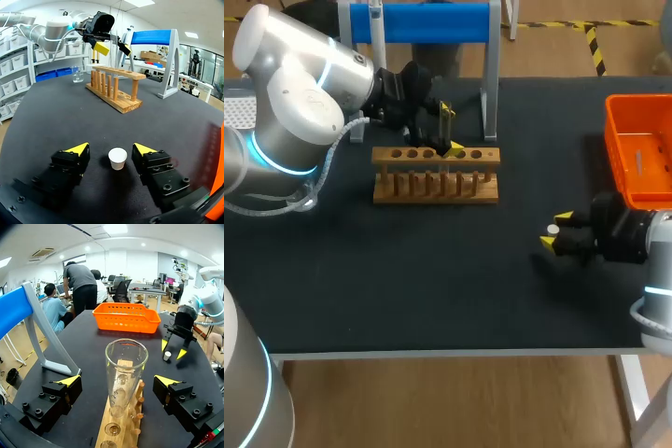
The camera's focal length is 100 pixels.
what is distance of the stopper at x=117, y=158 to the camera
Reply in plain English.
=> The stopper at x=117, y=158 lies at roughly 0.099 m from the camera.
What distance is the point at x=126, y=116 from the camera at? Reply in plain English.
=> The range from the camera to the point at x=126, y=116 is 0.214 m.
What's the camera's distance to the point at x=189, y=105? Reply in plain English.
=> The range from the camera to the point at x=189, y=105 is 0.264 m.
Check which of the point at x=160, y=120 and the point at x=169, y=131 is farther from the camera. Reply in plain English.
=> Comparing how far the point at x=160, y=120 and the point at x=169, y=131 are from the camera, the farther is the point at x=160, y=120.
What depth would a depth sensor at the camera report for the point at x=97, y=55? Reply in plain English.
=> Measured from the camera, the point at x=97, y=55 is 1.910 m away.
As seen in the photo, which lies farther from the camera: the point at x=161, y=114 or the point at x=101, y=125? Reply in plain English.
=> Of the point at x=161, y=114 and the point at x=101, y=125, the one farther from the camera is the point at x=161, y=114.
If I drew a straight line from the point at x=189, y=105 to the stopper at x=117, y=158, how long would it be? Reply in plain English.
=> The direct distance between the point at x=189, y=105 and the stopper at x=117, y=158 works out to 0.320 m.
